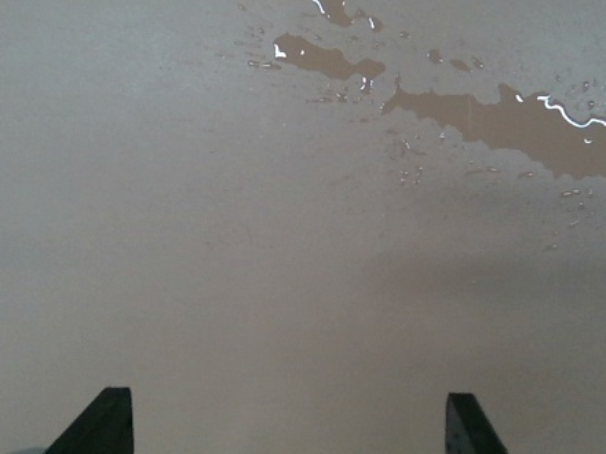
Estimate the true distance between point [221, 268] and point [490, 274]. Roughly is fine.
32 centimeters
What depth would a depth sensor at the camera report for point [156, 88]? Roughly is fine.
60 centimeters
What's the as-the-crow-flies distance from point [449, 246] to point [284, 412]? Roughly is fine.
29 centimeters
Let me know the depth of point [284, 412]. Roughly is fine.
67 centimeters
